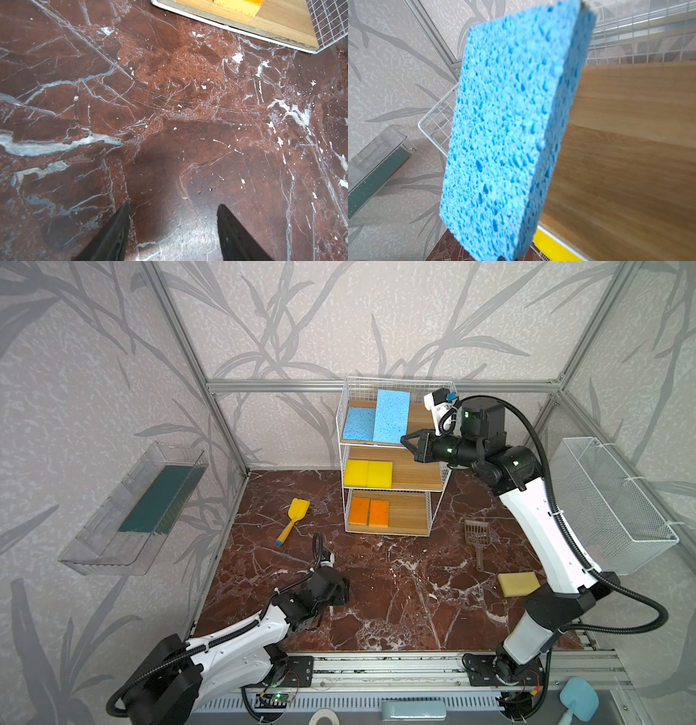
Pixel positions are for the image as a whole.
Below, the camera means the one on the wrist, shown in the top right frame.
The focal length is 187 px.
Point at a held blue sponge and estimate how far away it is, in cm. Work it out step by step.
Location: (514, 129)
Opposite edges: (468, 251), (538, 6)
Apparent span = sqrt((538 - 468)^2 + (251 - 6)^2) = 255 px
Real span ≈ 11.6 cm
Distance from the camera = focal length * real span / apparent span = 187 * 11.6 / 255 = 8.5 cm
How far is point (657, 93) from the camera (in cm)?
16.5
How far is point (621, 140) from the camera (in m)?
0.153
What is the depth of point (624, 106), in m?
0.173
